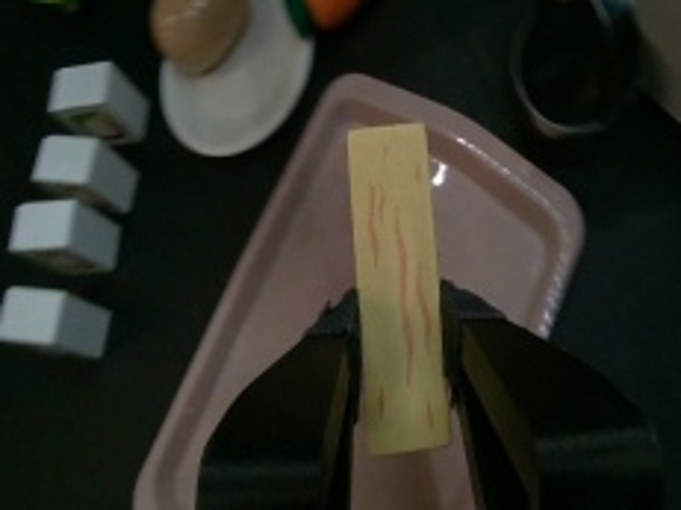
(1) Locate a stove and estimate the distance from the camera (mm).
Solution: The camera can't see the stove from here.
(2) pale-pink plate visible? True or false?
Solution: true
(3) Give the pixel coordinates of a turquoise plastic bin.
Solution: This image doesn't seem to have a turquoise plastic bin in it.
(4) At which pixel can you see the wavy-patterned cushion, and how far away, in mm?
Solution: The camera can't see the wavy-patterned cushion from here.
